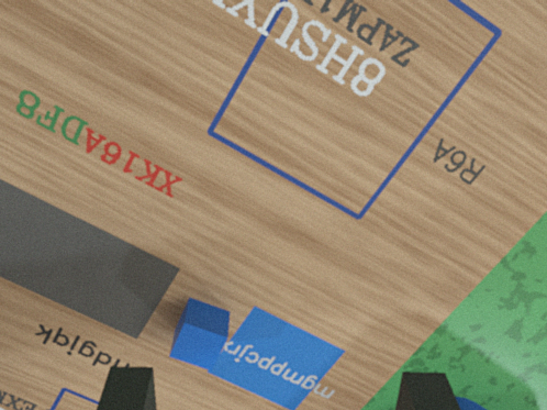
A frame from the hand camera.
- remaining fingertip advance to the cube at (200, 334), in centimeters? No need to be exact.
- Estimated 9 cm.
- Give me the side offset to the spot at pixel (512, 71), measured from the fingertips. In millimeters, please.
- Around 98 mm right.
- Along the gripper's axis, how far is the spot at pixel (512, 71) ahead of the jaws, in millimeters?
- Looks like 110 mm.
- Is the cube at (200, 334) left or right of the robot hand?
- It's left for the cube at (200, 334).
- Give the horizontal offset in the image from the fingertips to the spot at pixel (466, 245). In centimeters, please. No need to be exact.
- 9 cm right, more or less.
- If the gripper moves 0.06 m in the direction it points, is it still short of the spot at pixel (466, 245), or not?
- Yes
